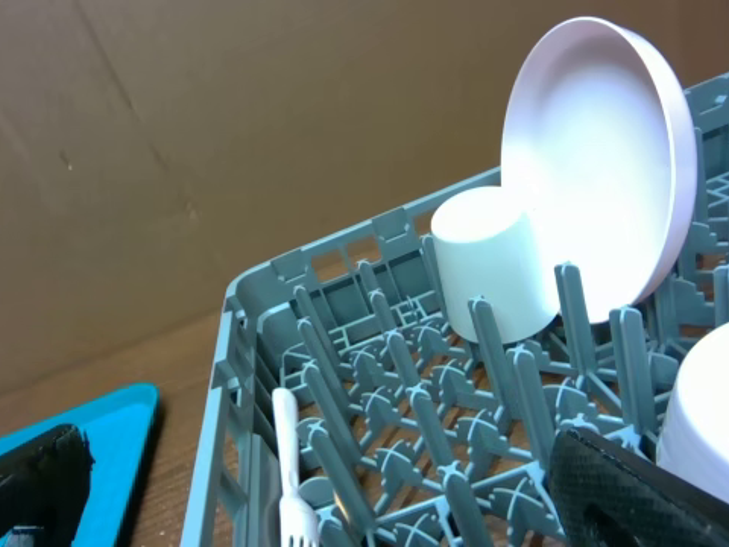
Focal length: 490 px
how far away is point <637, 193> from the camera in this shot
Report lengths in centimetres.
28.8

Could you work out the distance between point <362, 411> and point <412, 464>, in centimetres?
8.2

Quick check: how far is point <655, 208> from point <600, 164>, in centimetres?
5.7

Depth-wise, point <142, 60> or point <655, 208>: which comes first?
point <655, 208>

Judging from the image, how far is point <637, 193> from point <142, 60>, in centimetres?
46.8

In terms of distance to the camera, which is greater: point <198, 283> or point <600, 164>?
point <198, 283>

